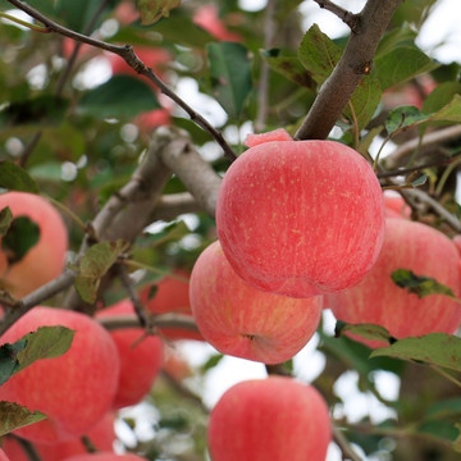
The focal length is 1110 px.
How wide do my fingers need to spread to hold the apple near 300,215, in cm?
8.4 centimetres
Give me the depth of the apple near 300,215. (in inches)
21.3 inches
